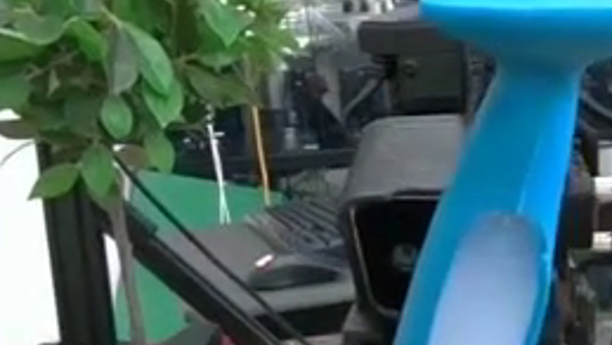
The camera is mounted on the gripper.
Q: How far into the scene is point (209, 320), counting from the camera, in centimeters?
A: 61.8 centimeters.
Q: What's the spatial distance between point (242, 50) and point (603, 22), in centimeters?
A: 42.2 centimeters.
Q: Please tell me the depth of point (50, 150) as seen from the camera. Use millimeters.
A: 534 millimeters.
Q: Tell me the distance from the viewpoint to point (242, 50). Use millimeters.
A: 496 millimeters.
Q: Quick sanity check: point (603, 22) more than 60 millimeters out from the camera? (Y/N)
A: Y.
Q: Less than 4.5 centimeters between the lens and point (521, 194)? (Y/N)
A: N.
